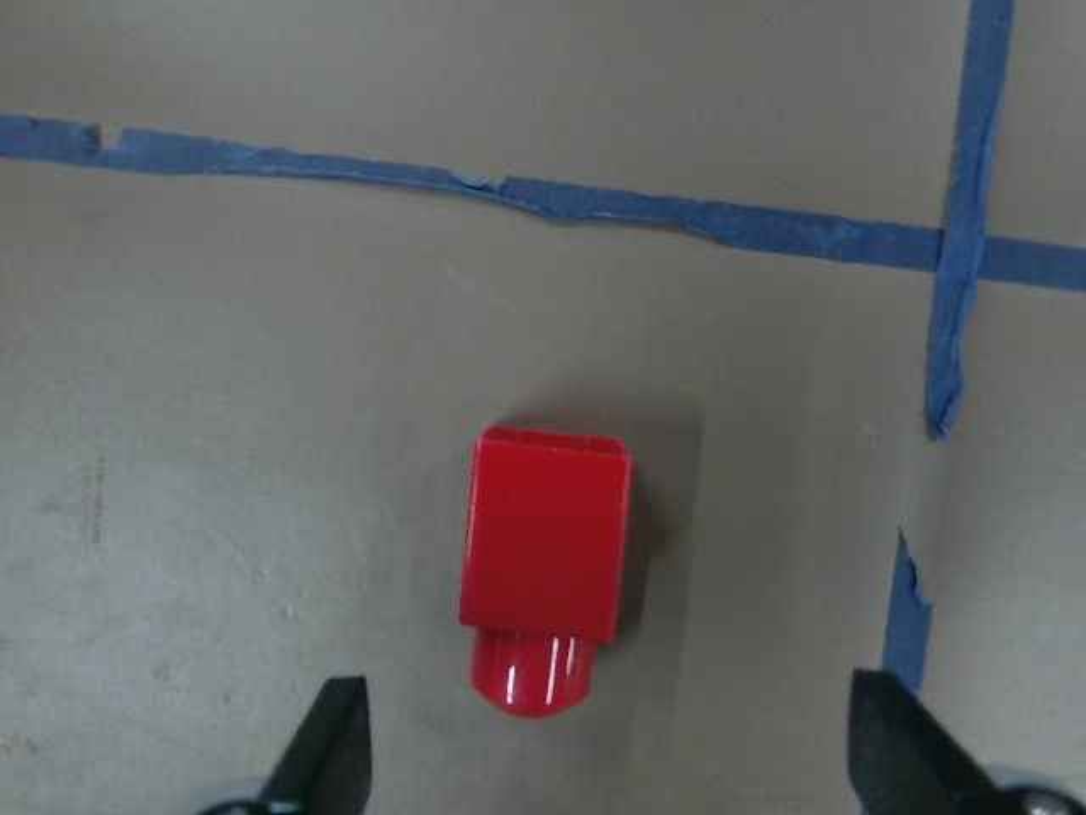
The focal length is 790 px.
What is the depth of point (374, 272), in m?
0.184
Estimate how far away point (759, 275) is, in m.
0.183
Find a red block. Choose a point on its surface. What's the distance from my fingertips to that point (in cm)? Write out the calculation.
Where the fingertips would meet: at (604, 691), depth: about 16.0 cm
Red block: at (540, 584), depth: about 15.4 cm
Forward = object depth - fingertip depth = 15.4 - 16.0 = -0.6 cm
Right of the fingertips: about -1.3 cm
Down from the fingertips: about -2.3 cm
Distance = sqrt(forward^2 + right^2 + down^2) = sqrt((-0.6)^2 + (-1.3)^2 + (-2.3)^2) = 2.7 cm
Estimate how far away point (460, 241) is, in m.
0.183
